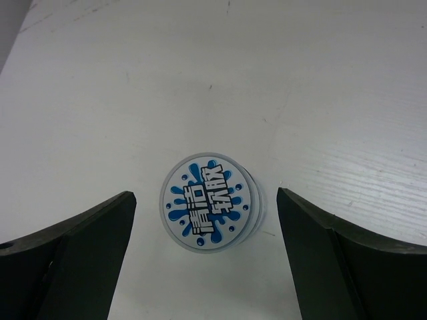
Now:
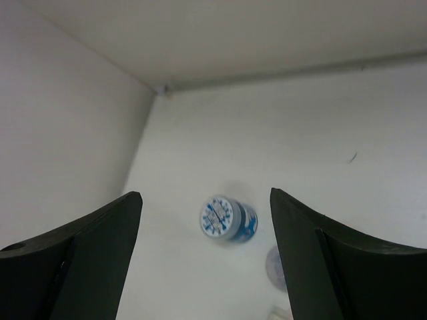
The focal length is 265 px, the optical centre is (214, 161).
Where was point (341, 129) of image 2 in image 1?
out of view
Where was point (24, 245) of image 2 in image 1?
on the gripper
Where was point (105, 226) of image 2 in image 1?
on the gripper
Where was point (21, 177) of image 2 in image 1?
out of view
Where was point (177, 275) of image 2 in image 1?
hidden
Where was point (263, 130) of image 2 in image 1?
[275, 46]
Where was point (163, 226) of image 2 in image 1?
[59, 207]
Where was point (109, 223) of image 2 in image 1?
on the gripper
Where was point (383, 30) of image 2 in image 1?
out of view
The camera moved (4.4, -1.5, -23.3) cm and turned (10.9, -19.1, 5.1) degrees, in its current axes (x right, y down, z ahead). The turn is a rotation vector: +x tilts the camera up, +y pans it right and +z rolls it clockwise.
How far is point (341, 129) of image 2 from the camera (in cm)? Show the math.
Match in image 1: out of view, so can't triangulate
Depth ≈ 38.7 cm
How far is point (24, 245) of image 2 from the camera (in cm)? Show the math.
Match in image 1: it moves with the camera, so can't triangulate
Depth ≈ 7.7 cm
